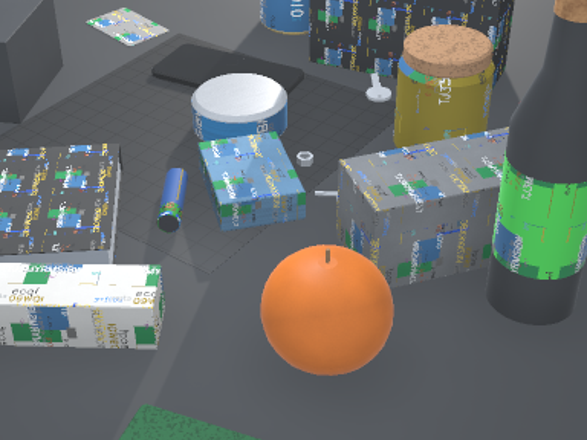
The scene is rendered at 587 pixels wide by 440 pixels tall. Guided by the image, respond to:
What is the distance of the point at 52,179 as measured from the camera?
76.9 centimetres

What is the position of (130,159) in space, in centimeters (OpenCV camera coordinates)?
(-14.2, -5.2, 84.3)

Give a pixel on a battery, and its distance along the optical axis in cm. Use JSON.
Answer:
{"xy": [173, 200], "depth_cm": 76.2}

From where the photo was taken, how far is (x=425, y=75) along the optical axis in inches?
30.99

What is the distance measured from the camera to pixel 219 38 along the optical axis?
1.031 m

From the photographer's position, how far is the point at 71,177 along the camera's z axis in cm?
77.0

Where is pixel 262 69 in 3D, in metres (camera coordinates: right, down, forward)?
(-0.031, -0.147, 0.957)

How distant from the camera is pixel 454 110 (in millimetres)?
794

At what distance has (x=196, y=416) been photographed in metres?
0.608

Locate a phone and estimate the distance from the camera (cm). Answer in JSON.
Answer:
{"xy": [216, 61], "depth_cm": 97.1}

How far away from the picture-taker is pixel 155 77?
0.959 meters

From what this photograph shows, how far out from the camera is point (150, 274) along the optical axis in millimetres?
660
